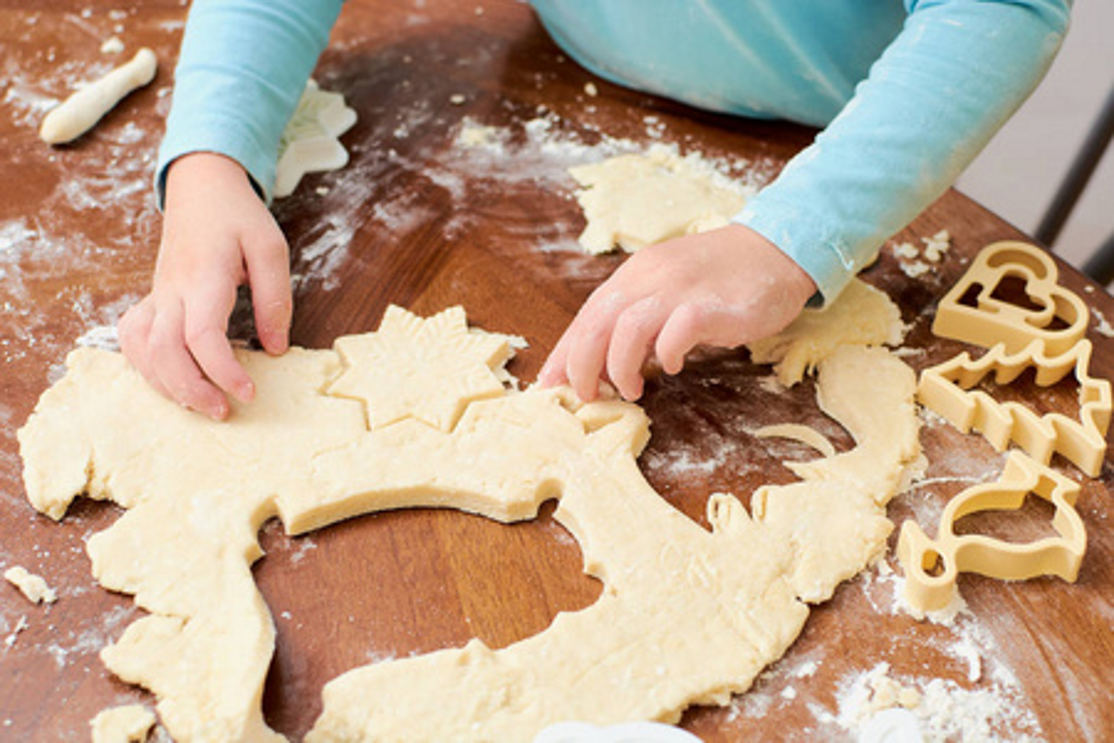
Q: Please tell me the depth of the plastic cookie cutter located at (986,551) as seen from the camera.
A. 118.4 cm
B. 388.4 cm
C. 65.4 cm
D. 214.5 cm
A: C. 65.4 cm
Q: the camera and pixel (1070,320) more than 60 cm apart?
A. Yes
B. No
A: A. Yes
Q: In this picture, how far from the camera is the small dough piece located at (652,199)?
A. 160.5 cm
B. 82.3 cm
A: B. 82.3 cm
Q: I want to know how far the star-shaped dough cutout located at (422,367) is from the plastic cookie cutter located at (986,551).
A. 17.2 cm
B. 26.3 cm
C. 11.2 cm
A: B. 26.3 cm
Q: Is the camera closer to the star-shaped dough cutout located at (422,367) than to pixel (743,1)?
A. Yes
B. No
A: A. Yes
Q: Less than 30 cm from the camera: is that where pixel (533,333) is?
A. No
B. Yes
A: A. No
